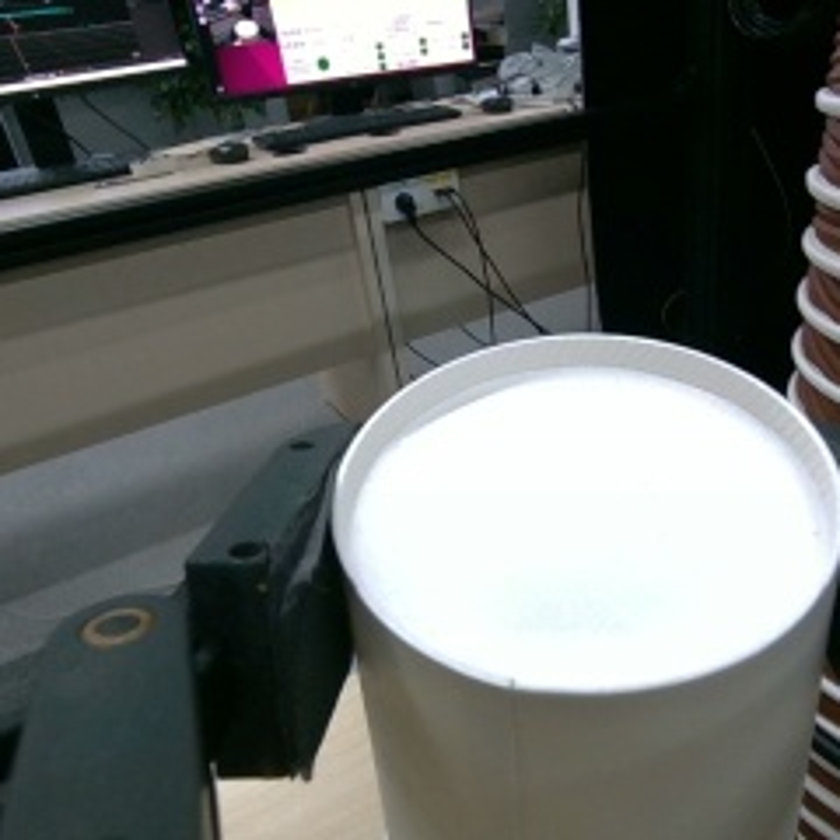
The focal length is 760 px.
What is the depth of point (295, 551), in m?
0.076
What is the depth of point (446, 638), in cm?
7.4
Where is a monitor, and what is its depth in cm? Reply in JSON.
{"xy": [285, 47], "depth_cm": 155.6}
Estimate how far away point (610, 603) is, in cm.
7.6
